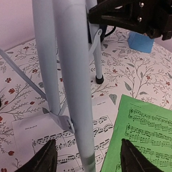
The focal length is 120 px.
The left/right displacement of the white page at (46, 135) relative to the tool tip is 7 centimetres left.
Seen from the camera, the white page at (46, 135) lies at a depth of 20 centimetres.
